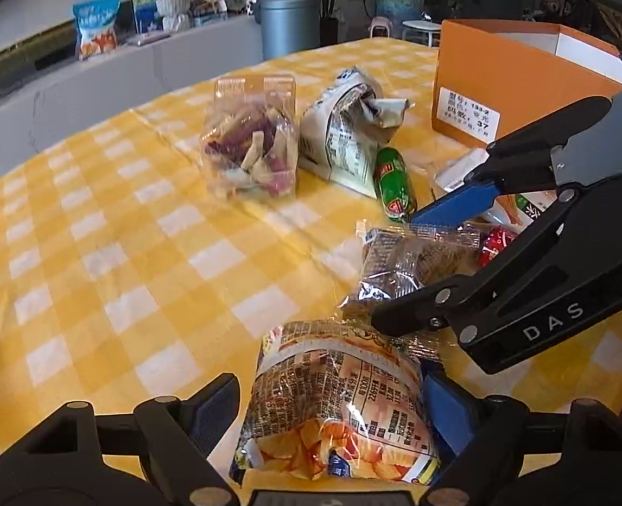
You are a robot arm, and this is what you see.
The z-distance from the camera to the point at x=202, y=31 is 1.390 meters.
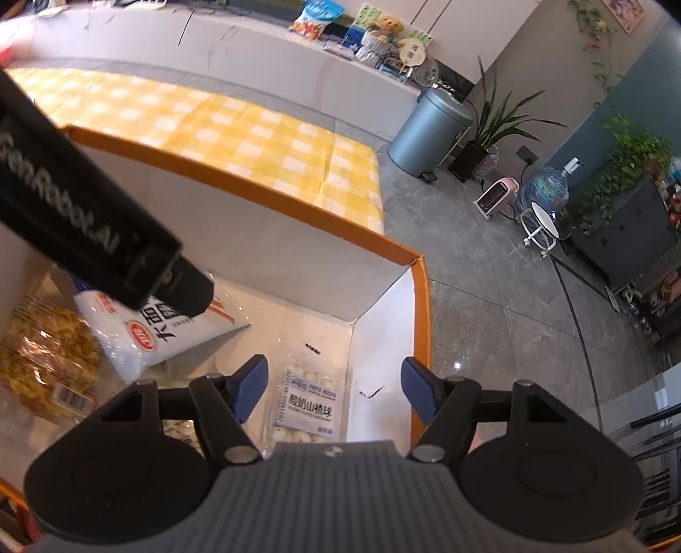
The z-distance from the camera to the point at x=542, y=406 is 0.069 meters.
